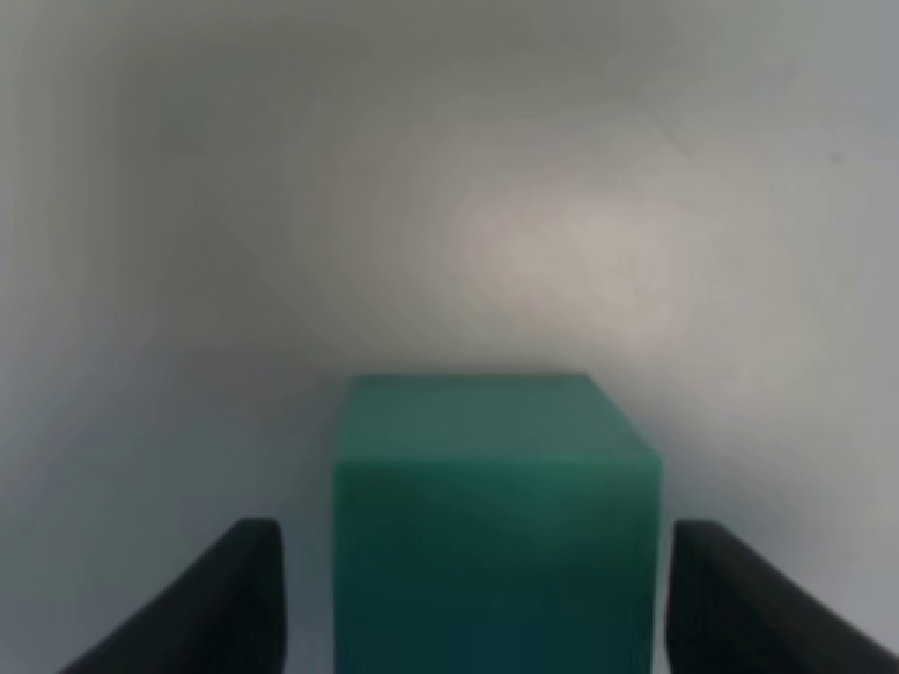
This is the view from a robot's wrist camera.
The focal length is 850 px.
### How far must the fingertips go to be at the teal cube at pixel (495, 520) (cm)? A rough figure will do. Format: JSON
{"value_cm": 2}

